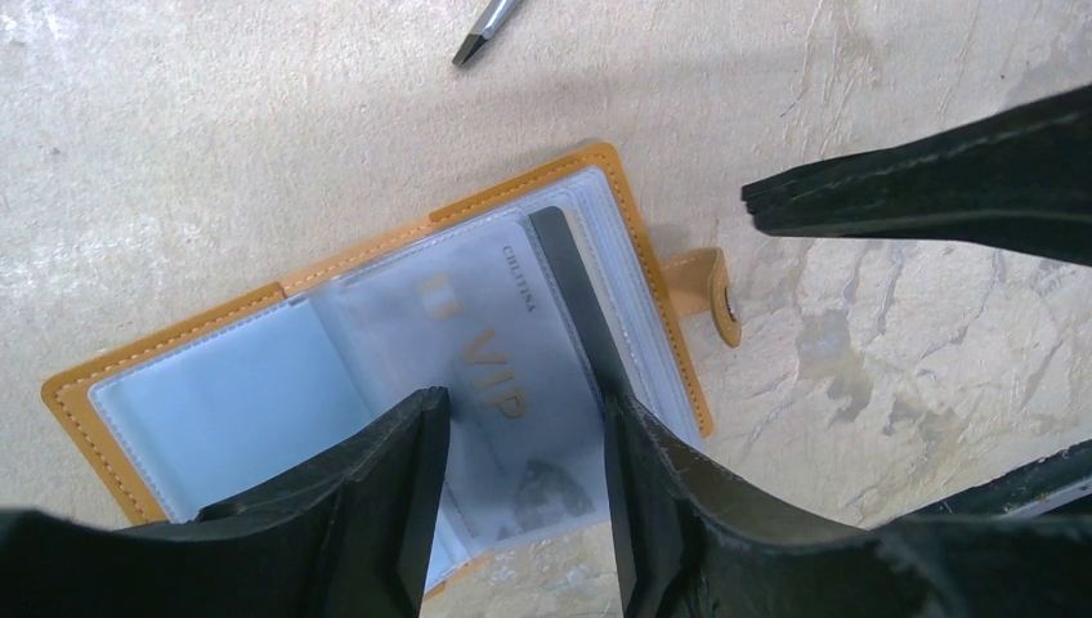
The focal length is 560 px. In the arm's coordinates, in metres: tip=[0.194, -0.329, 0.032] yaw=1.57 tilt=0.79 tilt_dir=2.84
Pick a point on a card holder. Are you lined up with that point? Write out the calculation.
Card holder: pixel (202, 408)
Spot straight below the gripper: (523, 403)
Gap right in the picture ≈ -0.082 m
Gap up in the picture ≈ -0.001 m
Picture right, in the arm's axes = (cos(yaw), sin(yaw)) = (cos(1.57), sin(1.57)) = (0.001, 1.000)
Picture up, in the arm's axes = (-sin(yaw), cos(yaw)) = (-1.000, 0.001)
Move = gap right * picture right + gap up * picture up = -0.082 * (0.001, 1.000) + (-0.001) * (-1.000, 0.001) = (0.001, -0.082) m
Target = tip + move = (0.194, -0.329) + (0.001, -0.082) = (0.195, -0.411) m
Distance to move = sqrt(0.001^2 + (-0.082)^2) = 0.082 m
Lined up (within 0.02 m)? 0.082 >= 0.02, so no
